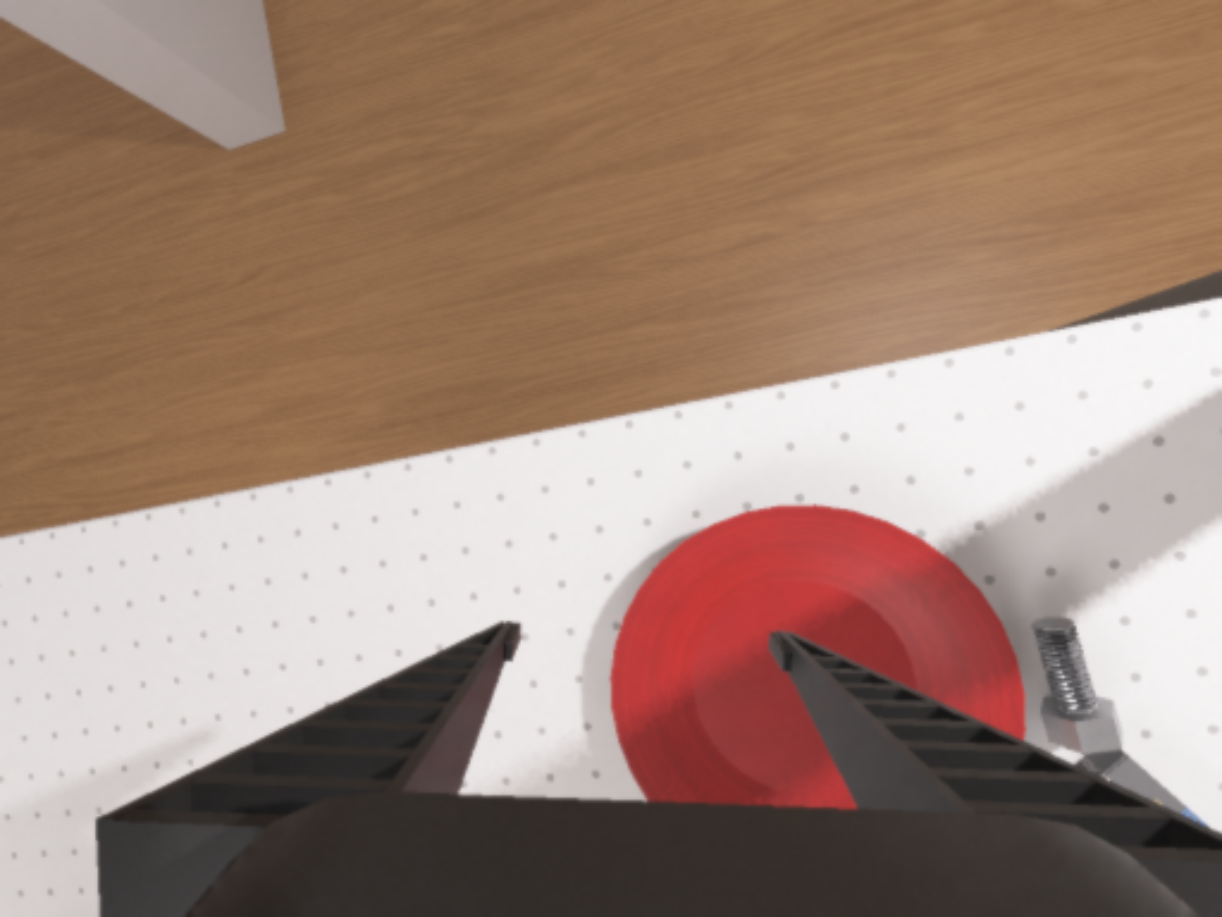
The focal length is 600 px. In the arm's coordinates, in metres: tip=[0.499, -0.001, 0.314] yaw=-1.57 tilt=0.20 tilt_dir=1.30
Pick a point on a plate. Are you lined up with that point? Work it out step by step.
Plate: at (822, 588)
Spot straight below the gripper: (694, 527)
Error right in the image: about 0.077 m
Error up in the image: about -0.031 m
Image right, in the arm's axes = (cos(yaw), sin(yaw)) = (cos(-1.57), sin(-1.57)) = (0.001, -1.000)
Image up, in the arm's axes = (-sin(yaw), cos(yaw)) = (1.000, 0.001)
Move = error right * image right + error up * image up = 0.077 * (0.001, -1.000) + (-0.031) * (1.000, 0.001) = (-0.031, -0.077) m
Goal = tip + move = (0.499, -0.001) + (-0.031, -0.077) = (0.468, -0.078) m
Length of the move = sqrt((-0.031)^2 + (-0.077)^2) = 0.083 m
Lined up (within 0.02 m)? 0.083 >= 0.02, so no
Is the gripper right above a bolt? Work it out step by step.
Bolt: at (1072, 693)
Spot straight below the gripper: (694, 527)
Error right in the image: about 0.201 m
Error up in the image: about -0.072 m
Image right, in the arm's axes = (cos(yaw), sin(yaw)) = (cos(-1.57), sin(-1.57)) = (0.001, -1.000)
Image up, in the arm's axes = (-sin(yaw), cos(yaw)) = (1.000, 0.001)
Move = error right * image right + error up * image up = 0.201 * (0.001, -1.000) + (-0.072) * (1.000, 0.001) = (-0.072, -0.201) m
Goal = tip + move = (0.499, -0.001) + (-0.072, -0.201) = (0.427, -0.202) m
Length of the move = sqrt((-0.072)^2 + (-0.201)^2) = 0.214 m
Lined up (within 0.02 m)? 0.214 >= 0.02, so no
